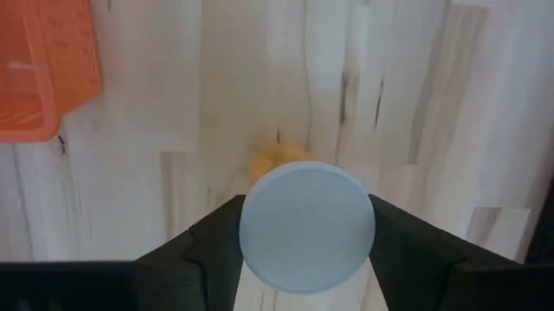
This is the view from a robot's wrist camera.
Operator: Is pixel (125, 216) further back in the scene than pixel (228, 235)? Return JSON.
Robot: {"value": true}
Operator: Along the viewing direction, how far away is pixel (505, 142), in centimeters? Round it. Return JSON.
Robot: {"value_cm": 17}
Operator: How far off is pixel (228, 235) from pixel (350, 73), in centimeters? Round it. Return JSON.
Robot: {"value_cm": 12}
Operator: Length of the straight line joining pixel (125, 216) and pixel (74, 195), in centimeters? Round it. Return JSON.
Robot: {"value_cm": 3}
Operator: How far does pixel (342, 89) lie from the point of view of this shot, in centimeters? Round it. Return JSON.
Robot: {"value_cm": 16}
Operator: How much distance separates the camera from pixel (350, 73), in centimeters? Round it. Return JSON.
Robot: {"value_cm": 15}
Operator: Tell me the distance from the viewpoint to pixel (448, 128). In centimeters, please. Round it. Return JSON.
Robot: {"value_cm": 17}
Operator: What distance separates pixel (74, 195) from the camera, in centimeters? Round it. Return JSON.
Robot: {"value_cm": 16}
